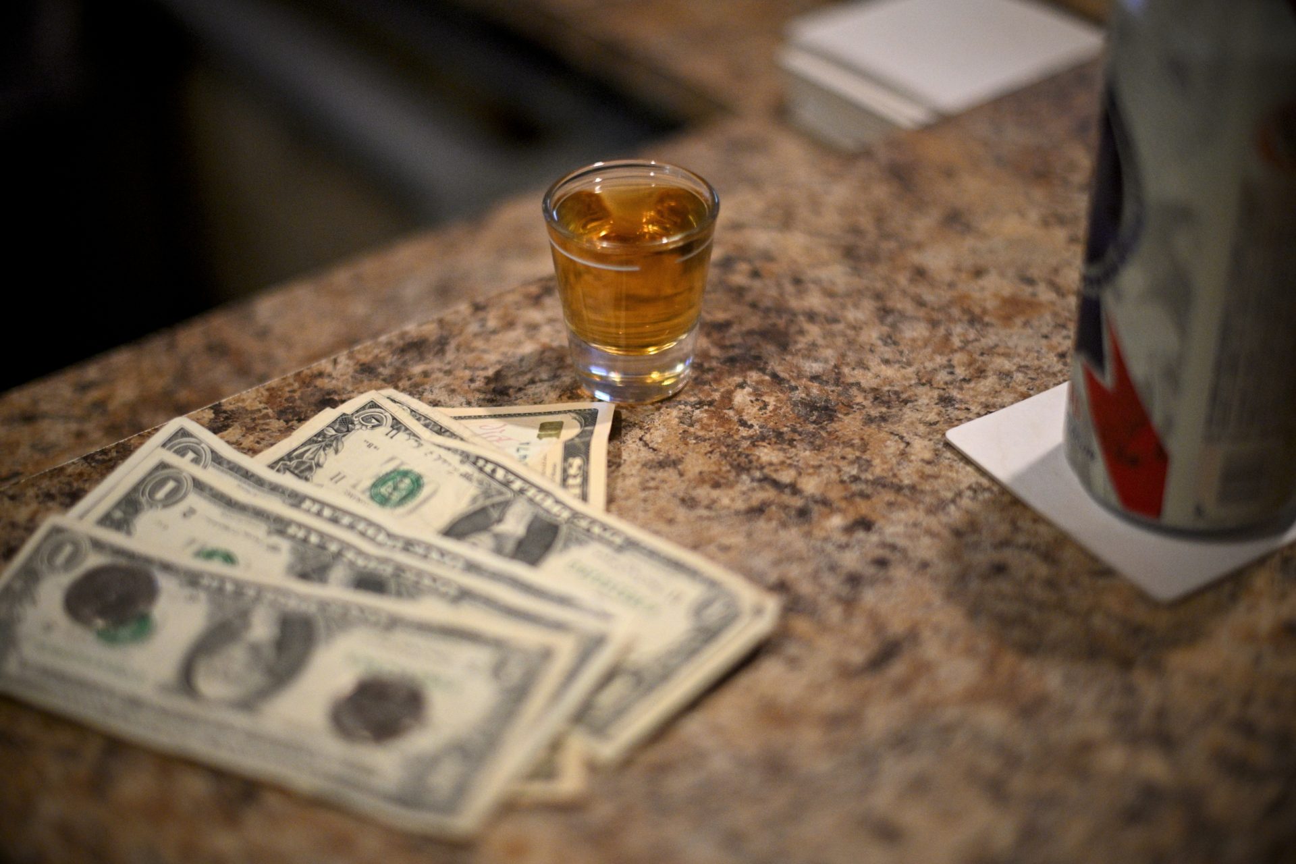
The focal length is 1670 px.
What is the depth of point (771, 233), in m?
0.54
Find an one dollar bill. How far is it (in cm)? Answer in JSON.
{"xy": [549, 542], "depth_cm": 41.8}
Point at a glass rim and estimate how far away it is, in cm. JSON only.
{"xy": [629, 171], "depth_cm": 46.5}
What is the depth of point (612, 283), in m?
0.44
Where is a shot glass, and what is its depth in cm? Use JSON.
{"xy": [630, 273], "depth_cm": 43.4}
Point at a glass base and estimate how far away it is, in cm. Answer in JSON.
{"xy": [632, 370], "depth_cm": 45.9}
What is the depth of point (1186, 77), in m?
0.36
